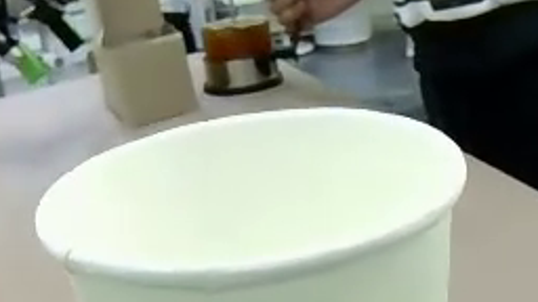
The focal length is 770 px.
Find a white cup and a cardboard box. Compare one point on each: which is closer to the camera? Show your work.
White cup: at (309, 271), depth ~ 12.0 cm
Cardboard box: at (146, 72), depth ~ 81.9 cm
Depths: 12.0 < 81.9
Closer to the camera: white cup
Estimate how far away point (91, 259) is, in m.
0.126
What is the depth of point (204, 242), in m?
0.189
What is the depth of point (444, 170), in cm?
14.7
